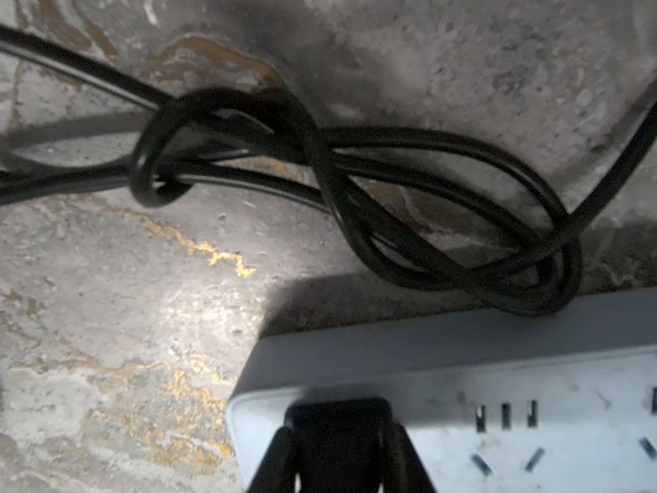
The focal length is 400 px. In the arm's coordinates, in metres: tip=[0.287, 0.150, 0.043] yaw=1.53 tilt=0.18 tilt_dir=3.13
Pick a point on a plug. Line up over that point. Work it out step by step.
Plug: pixel (338, 453)
Where the gripper would land: (346, 450)
Error right in the picture ≈ -0.001 m
Error up in the picture ≈ 0.008 m
Picture right, in the arm's axes = (cos(yaw), sin(yaw)) = (cos(1.53), sin(1.53)) = (0.041, 0.999)
Picture up, in the arm's axes = (-sin(yaw), cos(yaw)) = (-0.999, 0.041)
Move = error right * picture right + error up * picture up = -0.001 * (0.041, 0.999) + 0.008 * (-0.999, 0.041) = (-0.008, -0.001) m
Target = tip + move = (0.287, 0.150) + (-0.008, -0.001) = (0.279, 0.149) m
Distance to move = sqrt((-0.008)^2 + (-0.001)^2) = 0.008 m
Lined up already (within 0.02 m)? 0.008 < 0.02, so yes
